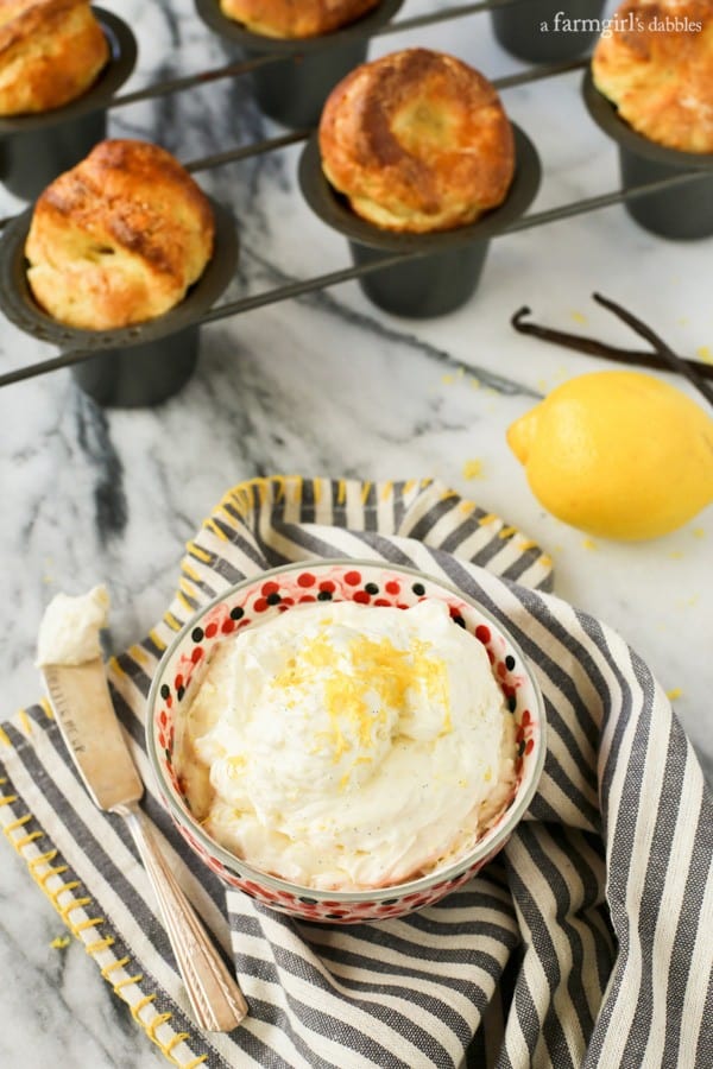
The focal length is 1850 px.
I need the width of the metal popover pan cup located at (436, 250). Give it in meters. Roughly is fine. 0.08 m
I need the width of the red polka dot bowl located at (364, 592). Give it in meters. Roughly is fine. 0.12 m
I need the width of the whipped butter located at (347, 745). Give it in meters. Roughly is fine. 0.10 m
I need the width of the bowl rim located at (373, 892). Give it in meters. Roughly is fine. 0.11 m
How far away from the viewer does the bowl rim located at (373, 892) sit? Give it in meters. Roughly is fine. 0.51 m
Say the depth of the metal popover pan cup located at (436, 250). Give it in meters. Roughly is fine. 0.71 m
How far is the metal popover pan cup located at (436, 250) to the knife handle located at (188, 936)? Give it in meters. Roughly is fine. 0.29 m
